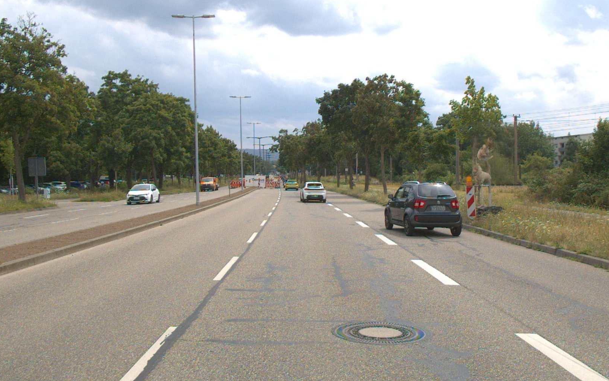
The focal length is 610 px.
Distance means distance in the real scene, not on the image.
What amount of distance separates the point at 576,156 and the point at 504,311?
41.2 m

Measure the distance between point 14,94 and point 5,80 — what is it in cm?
175

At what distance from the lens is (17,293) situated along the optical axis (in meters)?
8.56

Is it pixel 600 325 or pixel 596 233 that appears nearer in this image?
pixel 600 325

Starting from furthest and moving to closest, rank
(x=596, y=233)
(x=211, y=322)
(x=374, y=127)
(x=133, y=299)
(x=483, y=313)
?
1. (x=374, y=127)
2. (x=596, y=233)
3. (x=133, y=299)
4. (x=483, y=313)
5. (x=211, y=322)

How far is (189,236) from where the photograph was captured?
17181 mm

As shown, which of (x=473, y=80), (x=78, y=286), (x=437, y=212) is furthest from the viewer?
(x=473, y=80)

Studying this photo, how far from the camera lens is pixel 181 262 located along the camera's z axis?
38.9ft

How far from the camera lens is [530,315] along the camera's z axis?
741cm

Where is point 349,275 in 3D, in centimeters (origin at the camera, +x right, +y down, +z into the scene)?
(77, 138, 1037)

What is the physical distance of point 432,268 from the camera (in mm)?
11214

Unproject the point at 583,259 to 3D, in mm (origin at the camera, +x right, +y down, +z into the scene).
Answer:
(5799, 1362, 12450)

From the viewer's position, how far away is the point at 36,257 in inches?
443

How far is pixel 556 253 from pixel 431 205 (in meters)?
4.21

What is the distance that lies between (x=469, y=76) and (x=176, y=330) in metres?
20.7

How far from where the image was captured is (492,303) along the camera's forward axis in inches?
320

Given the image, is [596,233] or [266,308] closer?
[266,308]

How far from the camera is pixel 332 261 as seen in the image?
39.5 feet

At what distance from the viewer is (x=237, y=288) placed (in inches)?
356

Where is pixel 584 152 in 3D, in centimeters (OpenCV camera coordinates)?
(2108, -274, 4499)

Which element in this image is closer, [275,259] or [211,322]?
[211,322]

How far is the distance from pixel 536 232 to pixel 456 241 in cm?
208

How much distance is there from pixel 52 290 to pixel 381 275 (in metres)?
5.18
